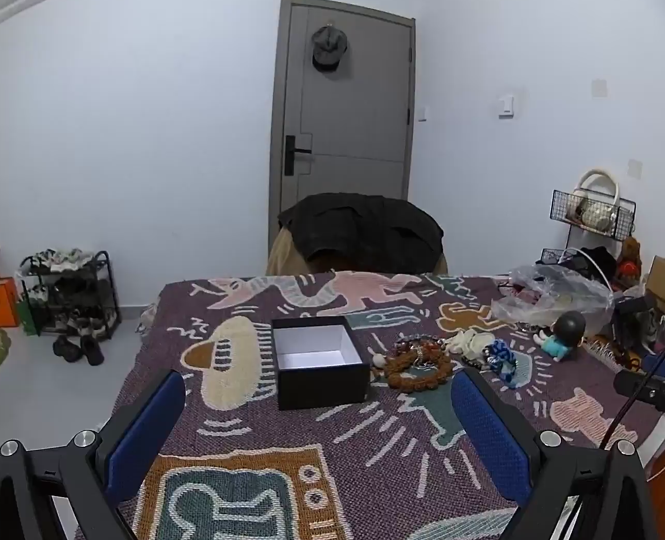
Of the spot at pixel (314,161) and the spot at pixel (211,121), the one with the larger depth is the spot at pixel (314,161).
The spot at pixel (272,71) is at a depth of 1.53 metres.
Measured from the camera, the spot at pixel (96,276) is 1.46 metres away.
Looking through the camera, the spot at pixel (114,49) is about 1.17 metres away.
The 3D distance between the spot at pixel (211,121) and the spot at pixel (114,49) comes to 0.82 metres.
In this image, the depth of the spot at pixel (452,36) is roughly 1.30 metres.
